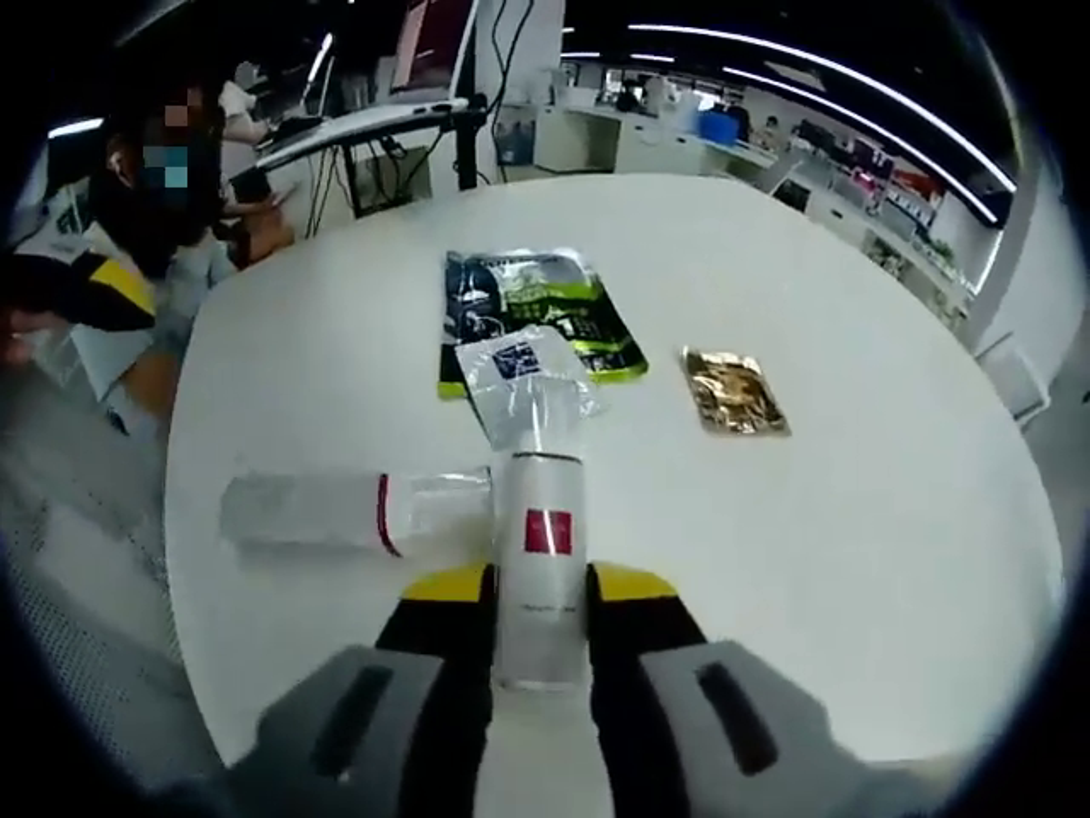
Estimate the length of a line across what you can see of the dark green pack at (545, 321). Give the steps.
Physical span ≈ 11.6 cm
Opposite edges: (443, 324), (620, 320)
Span in pixels = √((620 - 443)² + (324 - 320)²) = 177 px
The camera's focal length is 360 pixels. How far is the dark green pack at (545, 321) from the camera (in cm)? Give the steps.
Depth = focal length × physical span / span in pixels = 360 × 11.6 / 177 = 23.6 cm
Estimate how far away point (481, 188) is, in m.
0.433
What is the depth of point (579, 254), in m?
0.291
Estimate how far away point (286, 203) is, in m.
1.085
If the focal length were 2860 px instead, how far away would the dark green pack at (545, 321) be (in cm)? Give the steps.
Depth = focal length × physical span / span in pixels = 2860 × 11.6 / 177 = 187.4 cm
